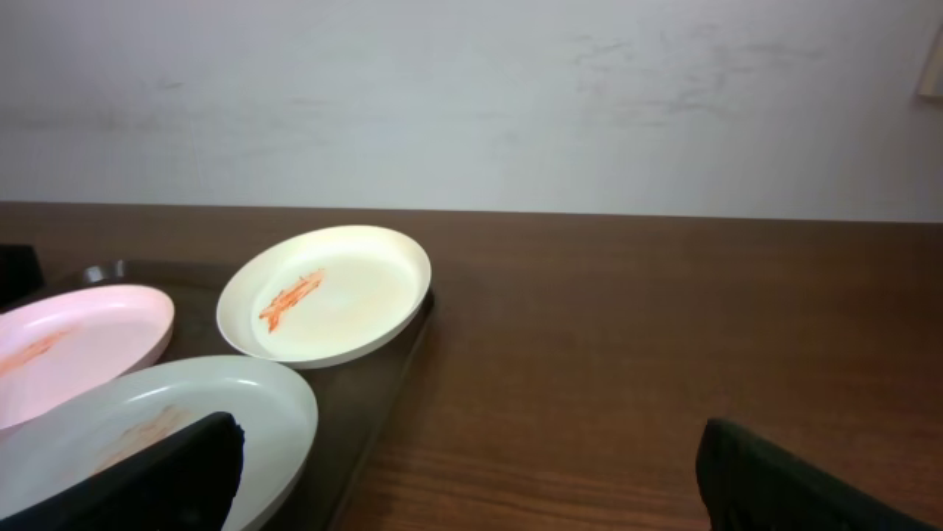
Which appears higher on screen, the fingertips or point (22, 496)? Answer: The fingertips
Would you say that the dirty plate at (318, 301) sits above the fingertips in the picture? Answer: Yes
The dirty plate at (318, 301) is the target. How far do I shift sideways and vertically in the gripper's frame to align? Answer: 0.139 metres to the left / 0.143 metres down
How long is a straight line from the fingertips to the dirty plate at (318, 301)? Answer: Around 0.371 metres
